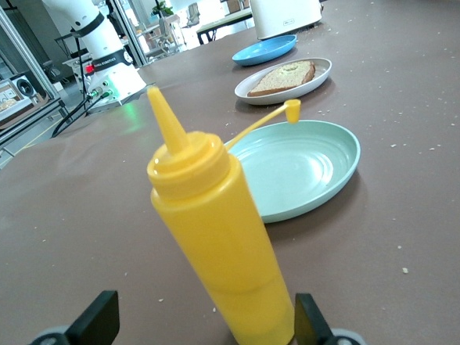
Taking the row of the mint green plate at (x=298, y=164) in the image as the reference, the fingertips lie below it.
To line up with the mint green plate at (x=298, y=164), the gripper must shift right.
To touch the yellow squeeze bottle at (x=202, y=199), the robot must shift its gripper 0.1 cm left, 5.9 cm up and 2.7 cm back.
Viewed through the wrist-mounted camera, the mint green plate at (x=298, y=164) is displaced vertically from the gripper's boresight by 6.5 cm up.
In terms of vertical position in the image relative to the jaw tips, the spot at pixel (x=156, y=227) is further up.
